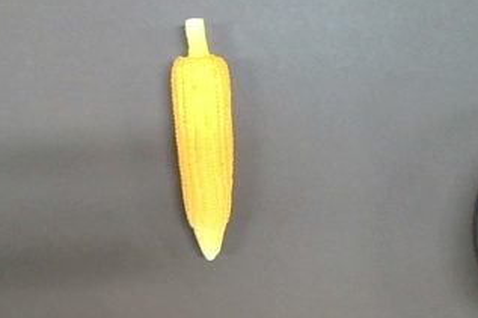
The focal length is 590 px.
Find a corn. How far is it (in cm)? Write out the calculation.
Pixel: (201, 76)
Endpoints: (197, 18), (210, 259)
Apparent size = √((210 - 197)² + (259 - 18)²) = 241 px
True size ≈ 21.3 cm
Depth = focal length · true size / apparent size = 590 · 21.3 / 241 = 52.1 cm
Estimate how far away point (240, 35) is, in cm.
50.9
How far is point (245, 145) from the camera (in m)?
0.53
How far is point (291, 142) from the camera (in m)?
0.53
